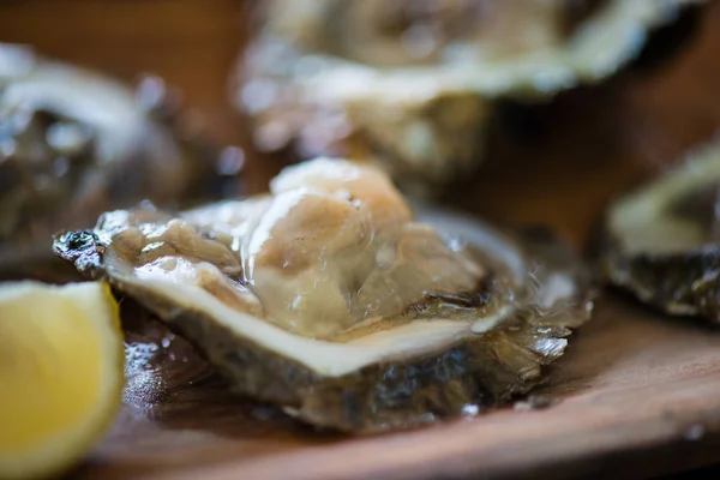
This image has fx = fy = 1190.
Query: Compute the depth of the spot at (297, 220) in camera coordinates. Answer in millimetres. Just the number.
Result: 194
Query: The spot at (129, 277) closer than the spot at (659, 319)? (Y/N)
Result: Y
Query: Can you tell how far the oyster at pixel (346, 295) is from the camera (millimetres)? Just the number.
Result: 192
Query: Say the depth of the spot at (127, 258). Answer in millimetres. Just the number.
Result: 183
